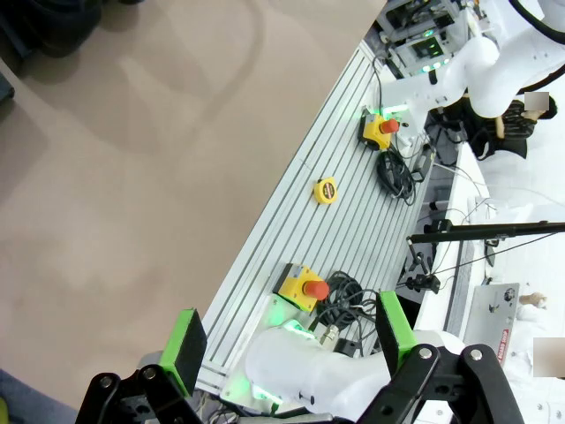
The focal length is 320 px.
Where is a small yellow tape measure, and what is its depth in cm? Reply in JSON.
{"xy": [324, 189], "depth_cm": 74.5}
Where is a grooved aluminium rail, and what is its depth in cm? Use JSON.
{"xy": [356, 234], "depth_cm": 83.5}
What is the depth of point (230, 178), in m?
0.451
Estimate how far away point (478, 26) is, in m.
1.937
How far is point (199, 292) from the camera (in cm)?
41.3
